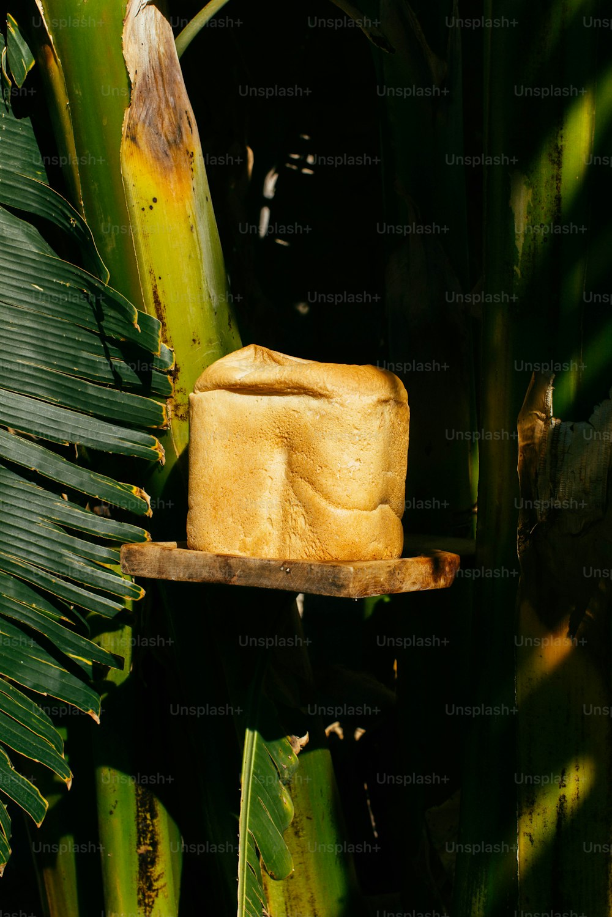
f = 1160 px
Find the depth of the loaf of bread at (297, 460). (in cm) Estimated at 80 cm.
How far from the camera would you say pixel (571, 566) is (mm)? 788 mm or so.
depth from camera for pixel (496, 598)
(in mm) Pixel (496, 598) sits about 821 mm away.
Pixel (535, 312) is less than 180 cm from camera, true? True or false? true
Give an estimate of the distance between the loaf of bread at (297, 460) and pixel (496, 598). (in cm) About 17 cm, straight-line.
